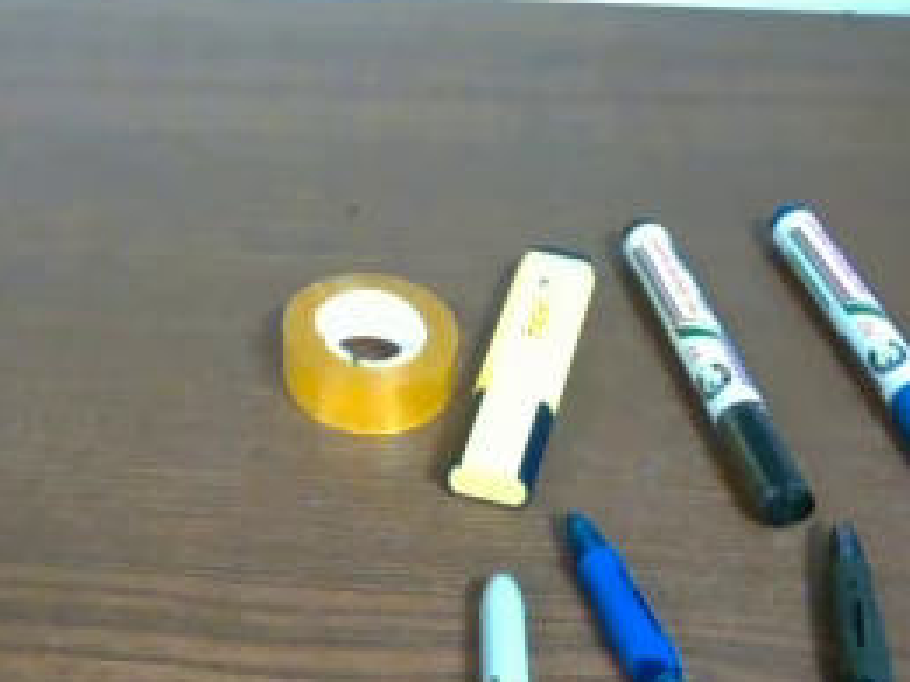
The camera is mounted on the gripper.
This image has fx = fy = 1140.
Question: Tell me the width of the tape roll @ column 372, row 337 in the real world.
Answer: roughly 5.1 cm

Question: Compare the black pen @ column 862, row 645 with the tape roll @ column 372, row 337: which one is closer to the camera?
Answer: the black pen

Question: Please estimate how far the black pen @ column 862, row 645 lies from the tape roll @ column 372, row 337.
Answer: roughly 16.7 cm

